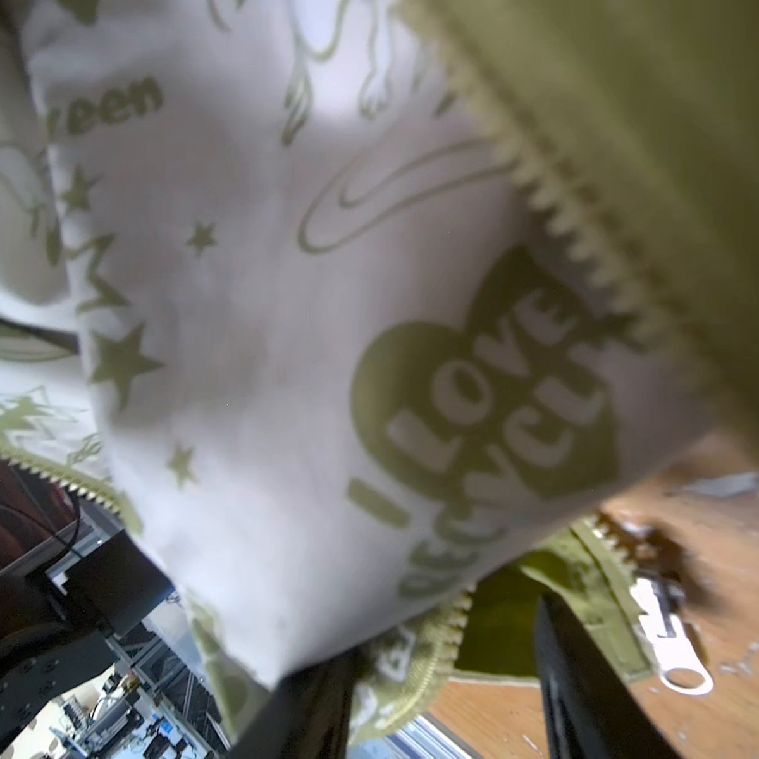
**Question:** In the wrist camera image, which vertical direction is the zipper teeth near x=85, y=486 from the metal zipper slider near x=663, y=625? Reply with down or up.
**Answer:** up

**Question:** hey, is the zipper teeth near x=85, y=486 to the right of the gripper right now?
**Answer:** no

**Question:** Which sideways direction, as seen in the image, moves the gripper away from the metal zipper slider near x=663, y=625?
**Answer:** left

